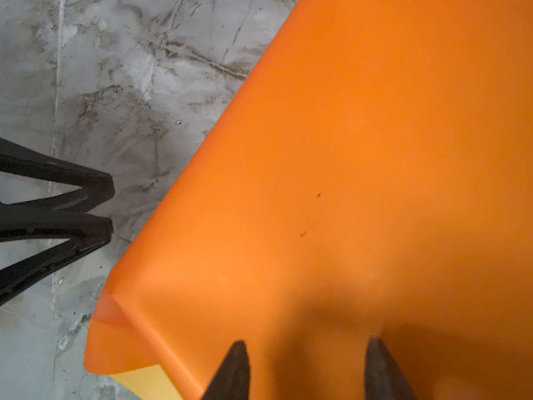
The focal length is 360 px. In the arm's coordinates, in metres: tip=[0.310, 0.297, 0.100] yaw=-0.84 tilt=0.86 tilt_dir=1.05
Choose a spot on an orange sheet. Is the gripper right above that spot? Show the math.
Orange sheet: pixel (498, 112)
Spot straight below the gripper: (309, 359)
Gap right in the image: about 0.053 m
Gap up in the image: about 0.057 m
Image right, in the arm's axes = (cos(yaw), sin(yaw)) = (cos(-0.84), sin(-0.84)) = (0.667, -0.745)
Image up, in the arm's axes = (-sin(yaw), cos(yaw)) = (0.745, 0.667)
Move = gap right * image right + gap up * image up = 0.053 * (0.667, -0.745) + 0.057 * (0.745, 0.667) = (0.078, -0.001) m
New position = tip + move = (0.310, 0.297) + (0.078, -0.001) = (0.388, 0.296) m
Distance to move = sqrt(0.078^2 + (-0.001)^2) = 0.078 m
Lined up (within 0.02 m)? 0.078 >= 0.02, so no
